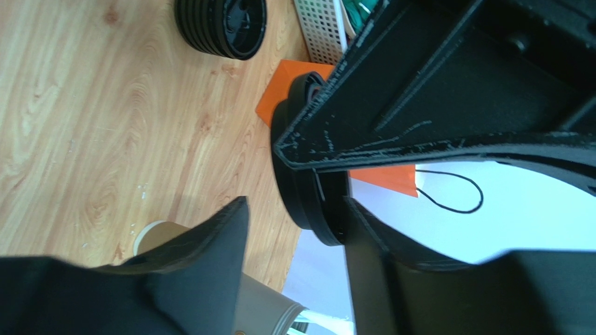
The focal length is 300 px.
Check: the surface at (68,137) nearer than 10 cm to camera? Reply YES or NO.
NO.
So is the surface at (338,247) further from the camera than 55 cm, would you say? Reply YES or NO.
YES.
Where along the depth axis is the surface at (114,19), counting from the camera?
It's 29.2 cm away.
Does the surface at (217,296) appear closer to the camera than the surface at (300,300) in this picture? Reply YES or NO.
YES.
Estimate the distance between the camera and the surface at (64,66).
The depth is 26.8 cm.
